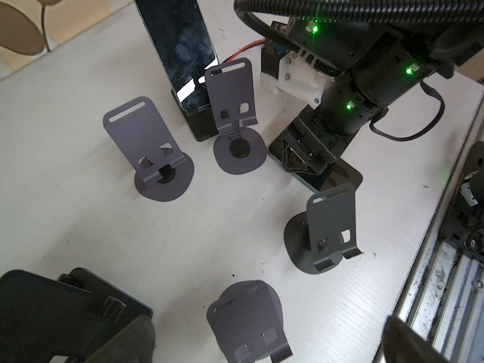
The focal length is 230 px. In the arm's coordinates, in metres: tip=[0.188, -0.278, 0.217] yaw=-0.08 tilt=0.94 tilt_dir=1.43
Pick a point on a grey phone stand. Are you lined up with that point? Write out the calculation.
Grey phone stand: pixel (246, 316)
Where the gripper would land if lowered straight down: (258, 324)
Offset right in the picture ≈ -0.012 m
Offset up in the picture ≈ 0.006 m
Picture right, in the arm's axes = (cos(yaw), sin(yaw)) = (cos(-0.08), sin(-0.08)) = (0.997, -0.080)
Picture up, in the arm's axes = (-sin(yaw), cos(yaw)) = (0.080, 0.997)
Move = offset right × picture right + offset up × picture up = -0.012 × (0.997, -0.080) + 0.006 × (0.080, 0.997) = (-0.011, 0.007) m
Target = tip + move = (0.188, -0.278) + (-0.011, 0.007) = (0.177, -0.271) m
Distance to move = √((-0.011)² + 0.007²) = 0.013 m
Lined up (within 0.02 m)? 0.013 < 0.02, so yes
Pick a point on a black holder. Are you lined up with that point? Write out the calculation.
Black holder: pixel (37, 318)
Where the gripper would land if lowered straight down: (258, 324)
Offset right in the picture ≈ -0.183 m
Offset up in the picture ≈ 0.005 m
Picture right, in the arm's axes = (cos(yaw), sin(yaw)) = (cos(-0.08), sin(-0.08)) = (0.997, -0.080)
Picture up, in the arm's axes = (-sin(yaw), cos(yaw)) = (0.080, 0.997)
Move = offset right × picture right + offset up × picture up = -0.183 × (0.997, -0.080) + 0.005 × (0.080, 0.997) = (-0.182, 0.020) m
Target = tip + move = (0.188, -0.278) + (-0.182, 0.020) = (0.006, -0.258) m
Distance to move = √((-0.182)² + 0.020²) = 0.183 m
Lined up (within 0.02 m)? 0.183 ≥ 0.02, so no
